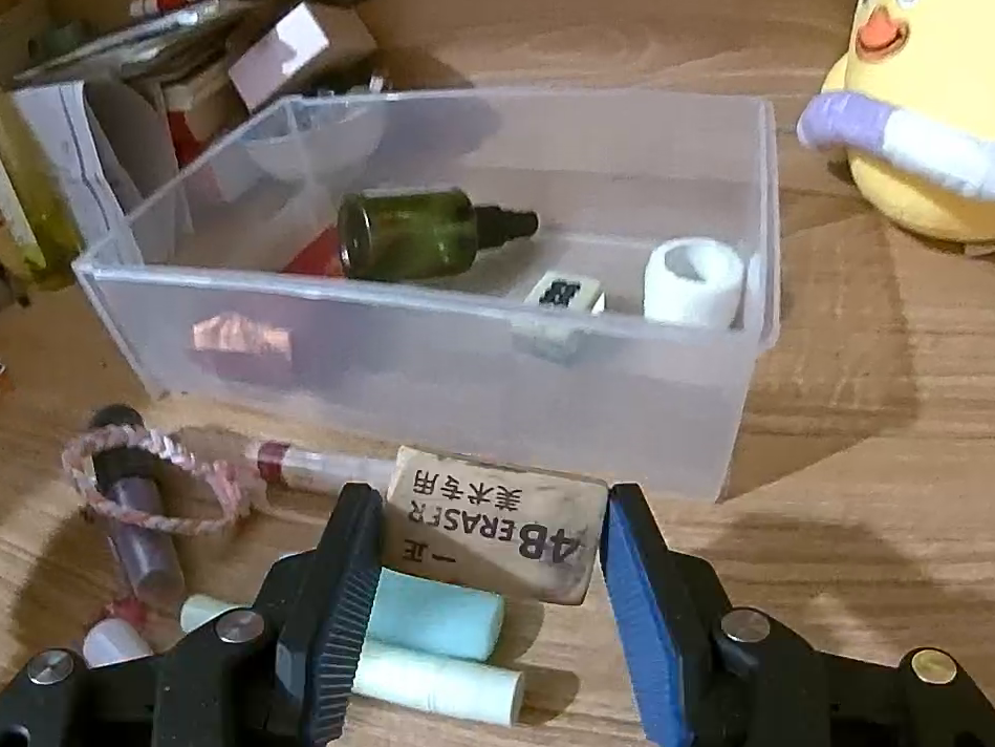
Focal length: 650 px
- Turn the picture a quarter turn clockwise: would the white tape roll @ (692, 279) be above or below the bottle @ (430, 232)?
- below
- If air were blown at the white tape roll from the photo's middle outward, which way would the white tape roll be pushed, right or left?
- right
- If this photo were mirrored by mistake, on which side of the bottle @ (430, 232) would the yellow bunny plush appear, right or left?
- left
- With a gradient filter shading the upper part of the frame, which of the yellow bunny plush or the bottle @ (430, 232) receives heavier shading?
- the yellow bunny plush
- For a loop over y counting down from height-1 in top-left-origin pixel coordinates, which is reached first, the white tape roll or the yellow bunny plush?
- the white tape roll
